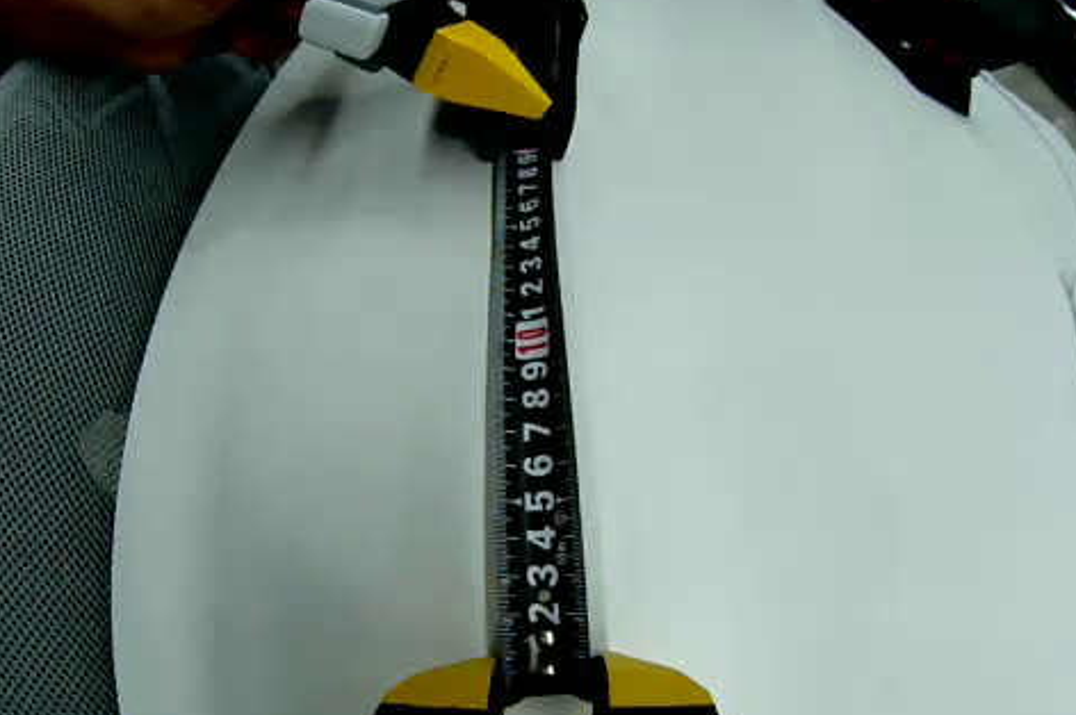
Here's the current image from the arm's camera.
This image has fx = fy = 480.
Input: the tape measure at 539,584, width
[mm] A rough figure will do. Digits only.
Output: 21
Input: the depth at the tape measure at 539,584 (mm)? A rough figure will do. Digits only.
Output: 112
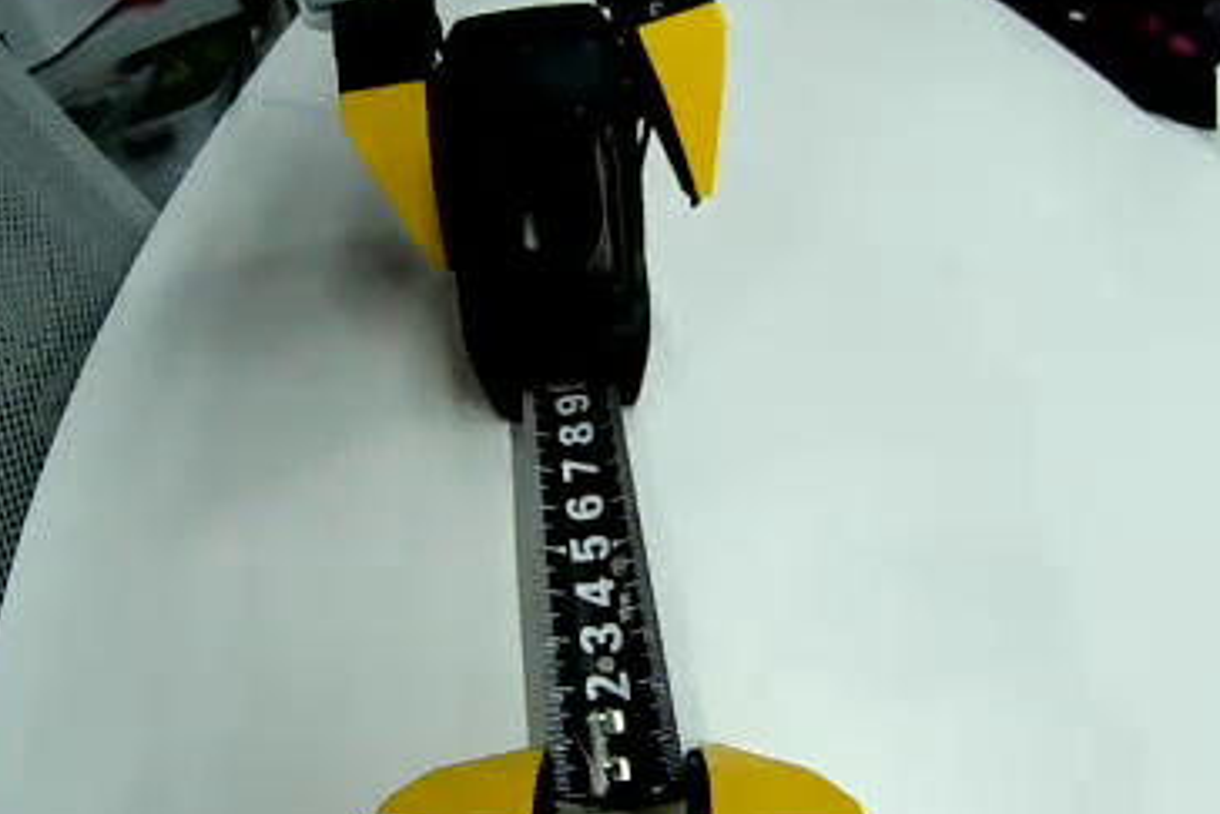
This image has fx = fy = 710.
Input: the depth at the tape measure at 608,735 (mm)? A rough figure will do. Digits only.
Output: 117
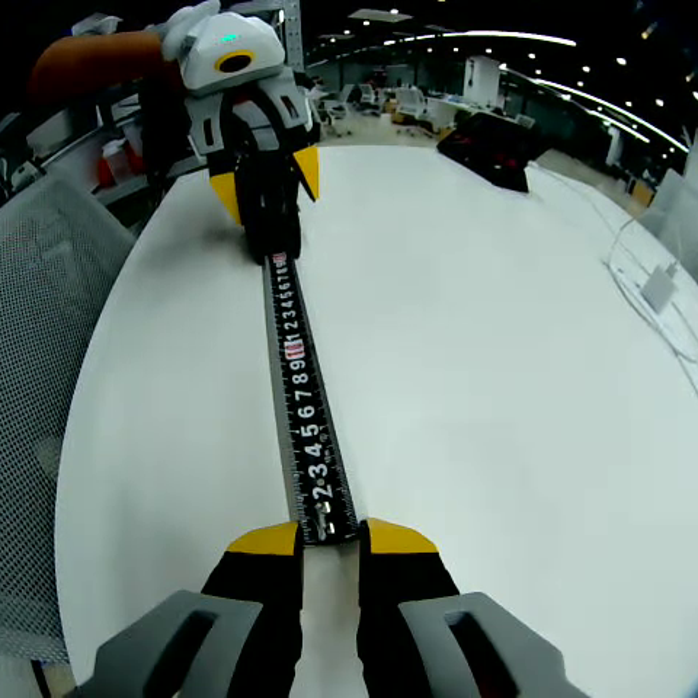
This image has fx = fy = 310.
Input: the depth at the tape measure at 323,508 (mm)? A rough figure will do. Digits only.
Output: 120
